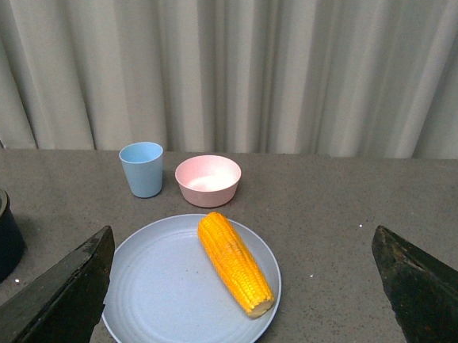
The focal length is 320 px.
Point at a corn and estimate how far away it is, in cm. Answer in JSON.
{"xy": [238, 269], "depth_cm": 38.1}
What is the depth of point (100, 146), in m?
0.76
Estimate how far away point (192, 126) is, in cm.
71.8
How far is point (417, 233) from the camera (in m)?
0.50
